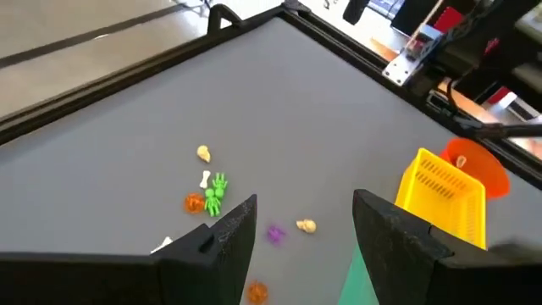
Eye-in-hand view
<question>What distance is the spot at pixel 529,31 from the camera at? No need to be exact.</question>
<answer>The camera is 68 centimeters from the spot at pixel 529,31.</answer>
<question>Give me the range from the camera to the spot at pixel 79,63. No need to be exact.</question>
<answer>Estimated at 151 centimeters.</answer>
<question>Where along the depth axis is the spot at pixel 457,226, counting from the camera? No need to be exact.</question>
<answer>I'd say 40 centimeters.</answer>
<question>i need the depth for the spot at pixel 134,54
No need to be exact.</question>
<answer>It's 167 centimeters away.</answer>
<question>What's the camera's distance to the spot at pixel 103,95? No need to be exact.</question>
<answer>Close to 39 centimeters.</answer>
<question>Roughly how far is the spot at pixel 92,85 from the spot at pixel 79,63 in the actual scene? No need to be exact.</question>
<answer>I get 147 centimeters.</answer>
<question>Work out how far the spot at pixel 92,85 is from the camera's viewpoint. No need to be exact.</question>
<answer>It's about 38 centimeters away.</answer>
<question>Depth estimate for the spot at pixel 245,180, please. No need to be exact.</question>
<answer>Looks like 38 centimeters.</answer>
